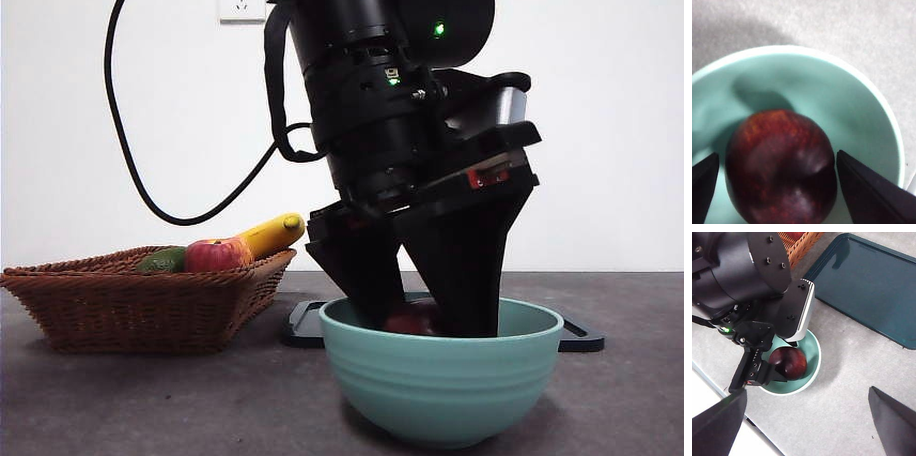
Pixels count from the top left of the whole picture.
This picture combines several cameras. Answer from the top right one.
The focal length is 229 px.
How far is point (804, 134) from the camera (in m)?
0.106
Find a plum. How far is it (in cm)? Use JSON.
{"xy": [781, 167], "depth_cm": 9.8}
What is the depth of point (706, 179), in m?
0.105
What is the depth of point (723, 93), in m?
0.126
